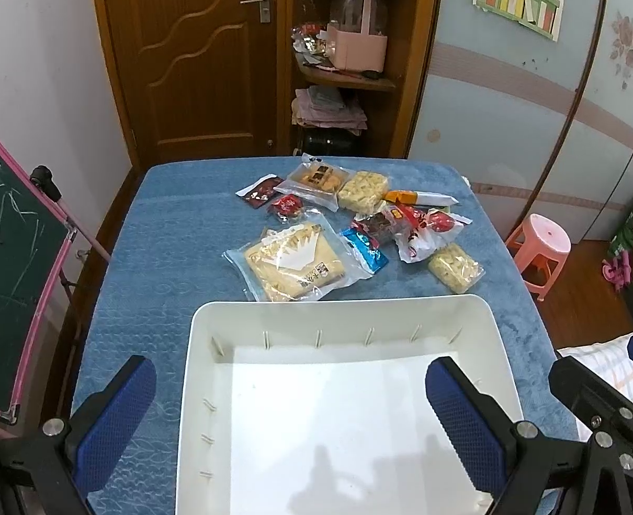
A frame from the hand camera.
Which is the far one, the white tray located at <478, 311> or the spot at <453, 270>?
the spot at <453, 270>
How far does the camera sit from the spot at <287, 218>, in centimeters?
48.8 cm
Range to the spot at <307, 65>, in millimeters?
982 mm
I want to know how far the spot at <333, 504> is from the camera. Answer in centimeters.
24.9 cm
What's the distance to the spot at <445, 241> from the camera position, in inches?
16.8 in
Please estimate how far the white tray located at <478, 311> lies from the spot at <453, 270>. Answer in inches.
4.4 in
